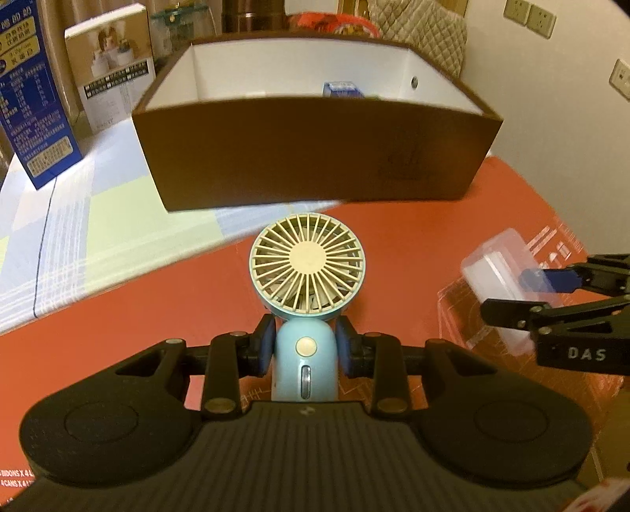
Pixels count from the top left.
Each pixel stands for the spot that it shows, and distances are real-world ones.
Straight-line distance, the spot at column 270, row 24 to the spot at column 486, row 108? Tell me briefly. They're about 0.37 m apart.
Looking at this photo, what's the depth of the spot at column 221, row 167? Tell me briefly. 0.24 m from the camera.
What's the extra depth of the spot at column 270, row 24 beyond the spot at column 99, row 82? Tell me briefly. Roughly 0.08 m farther from the camera.
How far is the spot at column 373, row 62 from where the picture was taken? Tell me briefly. About 0.39 m.
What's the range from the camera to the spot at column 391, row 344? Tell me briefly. Close to 0.10 m.
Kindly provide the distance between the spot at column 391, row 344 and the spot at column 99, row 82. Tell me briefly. Around 0.50 m, point to point.
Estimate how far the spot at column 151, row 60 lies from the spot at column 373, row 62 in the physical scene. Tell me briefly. Looks like 0.35 m.
